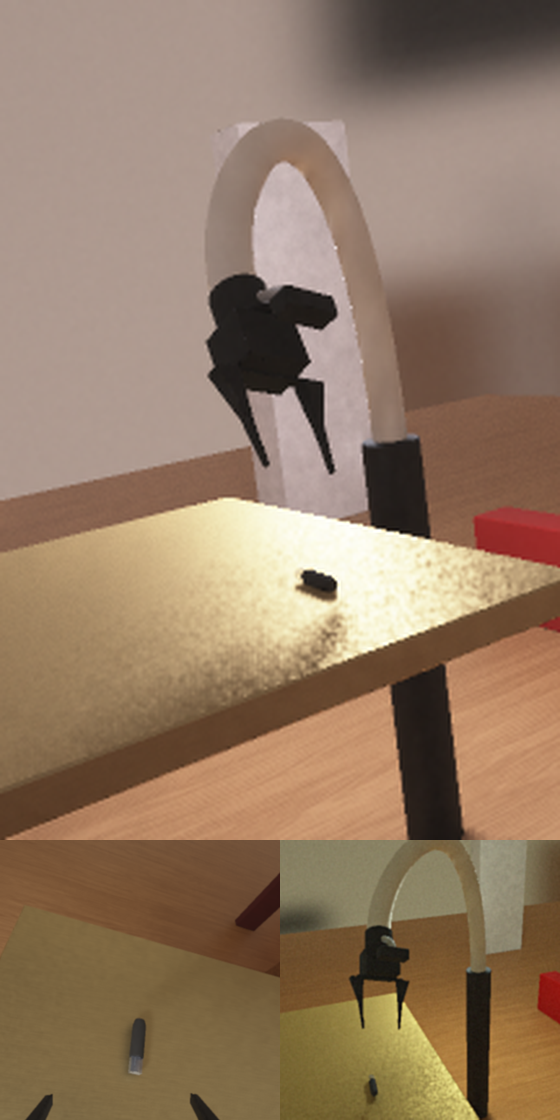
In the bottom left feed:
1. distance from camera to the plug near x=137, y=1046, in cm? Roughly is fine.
23 cm.
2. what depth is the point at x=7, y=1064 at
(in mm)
194 mm.
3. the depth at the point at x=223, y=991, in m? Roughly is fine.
0.34 m.
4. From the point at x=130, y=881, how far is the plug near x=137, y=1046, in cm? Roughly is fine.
144 cm.
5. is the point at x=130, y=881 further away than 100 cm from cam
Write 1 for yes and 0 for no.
1
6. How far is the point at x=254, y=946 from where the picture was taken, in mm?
1594 mm.
